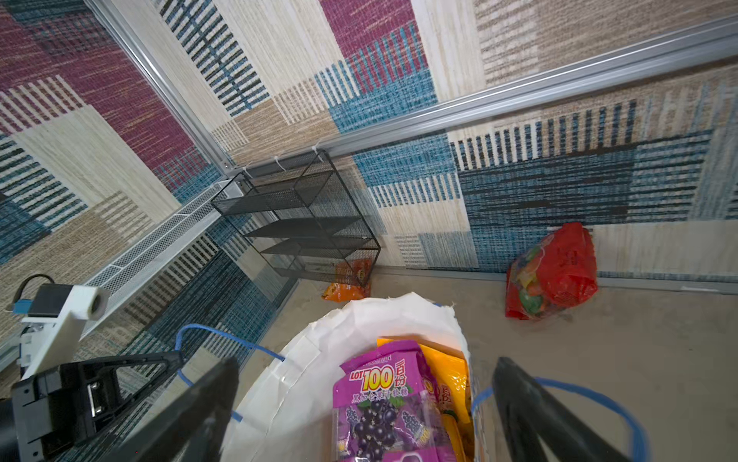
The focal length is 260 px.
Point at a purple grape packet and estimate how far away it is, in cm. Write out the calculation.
Pixel: (383, 403)
Edges: (332, 407), (436, 400)
Apparent size = sqrt((436 - 332)^2 + (407 - 400)^2) = 104 px
True size: about 13.2 cm
Depth = focal length * true size / apparent size = 260 * 13.2 / 104 = 33.0 cm
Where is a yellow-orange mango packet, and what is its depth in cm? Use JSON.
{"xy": [447, 375], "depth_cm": 32.6}
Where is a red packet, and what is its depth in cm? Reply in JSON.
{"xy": [551, 272], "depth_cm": 41.8}
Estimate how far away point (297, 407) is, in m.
0.34
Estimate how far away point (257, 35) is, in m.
0.48
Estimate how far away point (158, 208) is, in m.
0.65
